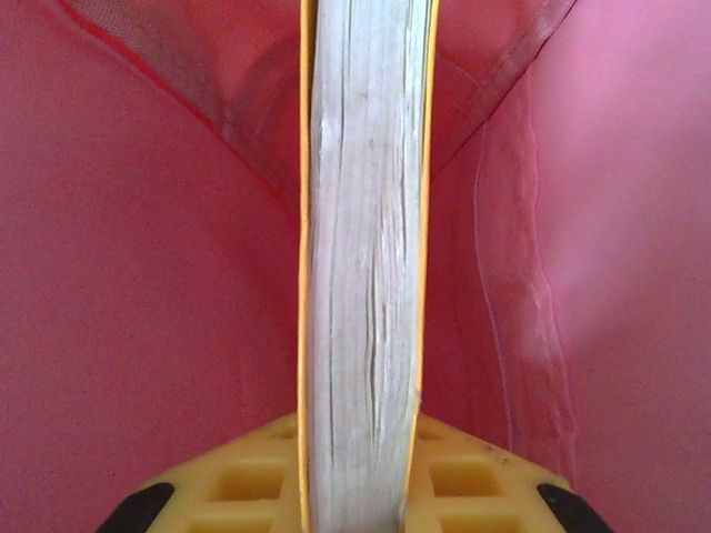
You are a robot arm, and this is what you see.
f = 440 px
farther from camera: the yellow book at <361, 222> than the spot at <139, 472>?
no
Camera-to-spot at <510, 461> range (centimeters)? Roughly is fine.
Close to 7 centimeters.
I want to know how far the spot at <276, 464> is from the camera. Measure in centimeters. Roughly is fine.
About 7 centimeters.
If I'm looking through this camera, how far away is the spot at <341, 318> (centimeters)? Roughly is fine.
The spot at <341, 318> sits about 5 centimeters away.
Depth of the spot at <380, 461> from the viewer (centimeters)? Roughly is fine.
It's roughly 6 centimeters from the lens.
